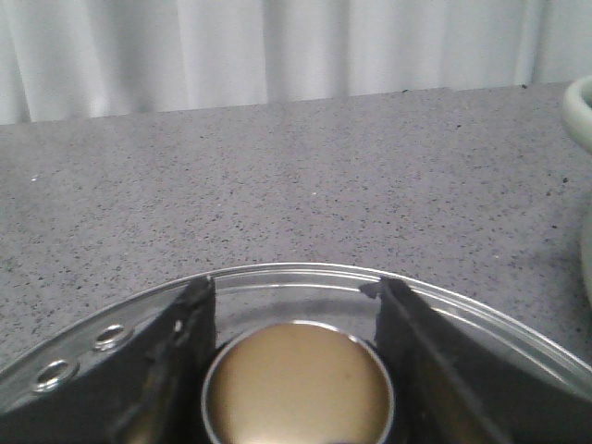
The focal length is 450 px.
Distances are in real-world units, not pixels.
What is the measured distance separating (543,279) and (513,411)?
221 mm

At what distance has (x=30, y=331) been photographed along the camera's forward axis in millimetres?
258

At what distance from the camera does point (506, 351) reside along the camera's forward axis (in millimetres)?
220

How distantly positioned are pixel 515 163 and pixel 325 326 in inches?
12.62

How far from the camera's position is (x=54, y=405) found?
0.212ft

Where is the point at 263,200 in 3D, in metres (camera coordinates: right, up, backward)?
(-0.026, 0.003, -0.356)

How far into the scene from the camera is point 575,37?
0.493 m

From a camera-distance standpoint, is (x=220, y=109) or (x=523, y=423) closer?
(x=523, y=423)

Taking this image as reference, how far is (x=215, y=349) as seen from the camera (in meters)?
0.107

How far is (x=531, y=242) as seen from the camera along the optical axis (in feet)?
0.928

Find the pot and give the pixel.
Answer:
(580, 111)

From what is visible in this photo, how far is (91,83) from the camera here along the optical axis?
1.728 ft

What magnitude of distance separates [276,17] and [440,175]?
0.856 ft

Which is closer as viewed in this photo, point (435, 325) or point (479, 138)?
point (435, 325)

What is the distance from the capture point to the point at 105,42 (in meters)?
0.502

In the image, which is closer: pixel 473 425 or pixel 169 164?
pixel 473 425

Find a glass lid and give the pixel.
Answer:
(305, 277)

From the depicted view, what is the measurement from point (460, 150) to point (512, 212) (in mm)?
98

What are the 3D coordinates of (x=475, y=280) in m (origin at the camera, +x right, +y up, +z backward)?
(0.102, -0.044, -0.260)
